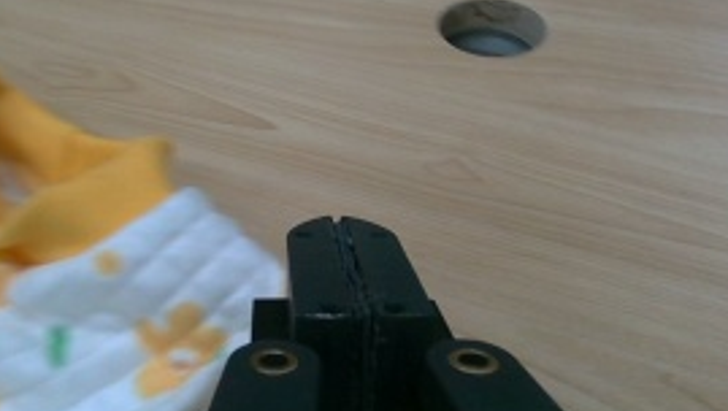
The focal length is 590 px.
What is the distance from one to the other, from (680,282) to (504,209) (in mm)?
57

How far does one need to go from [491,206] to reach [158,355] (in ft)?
0.402

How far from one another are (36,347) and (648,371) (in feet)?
0.560

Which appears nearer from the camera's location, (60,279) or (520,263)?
(60,279)

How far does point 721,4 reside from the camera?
0.297 meters

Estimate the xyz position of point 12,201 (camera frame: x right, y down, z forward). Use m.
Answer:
(-0.115, -0.002, 0.179)

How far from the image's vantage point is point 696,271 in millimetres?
197

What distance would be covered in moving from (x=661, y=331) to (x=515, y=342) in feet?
0.139

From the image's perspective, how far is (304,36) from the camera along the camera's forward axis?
0.280m

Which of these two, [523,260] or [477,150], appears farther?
[477,150]

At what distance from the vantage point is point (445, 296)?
0.615 ft

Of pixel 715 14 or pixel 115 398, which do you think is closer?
pixel 115 398

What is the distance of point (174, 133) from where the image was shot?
0.771ft

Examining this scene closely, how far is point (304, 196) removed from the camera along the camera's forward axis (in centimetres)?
21.4

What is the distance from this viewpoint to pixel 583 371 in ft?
0.566

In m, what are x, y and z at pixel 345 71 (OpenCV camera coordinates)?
(-0.009, -0.059, 0.262)

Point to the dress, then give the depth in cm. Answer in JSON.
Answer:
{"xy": [52, 298], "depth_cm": 15.2}

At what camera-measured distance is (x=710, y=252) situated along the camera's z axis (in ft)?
0.662
